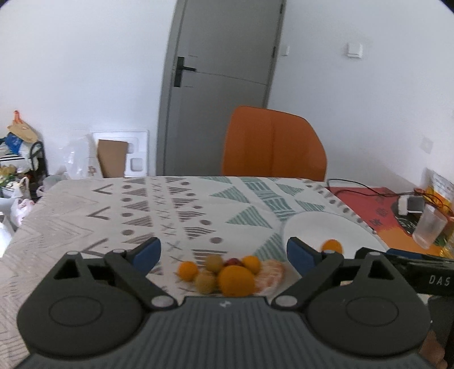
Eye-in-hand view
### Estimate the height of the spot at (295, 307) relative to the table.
Its height is 149 millimeters.

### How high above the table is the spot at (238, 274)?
Its height is 25 millimeters.

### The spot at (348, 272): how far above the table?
Its height is 142 millimeters.

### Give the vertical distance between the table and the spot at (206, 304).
Its height is 146 millimeters.

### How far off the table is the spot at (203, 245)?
Its height is 0 millimeters.

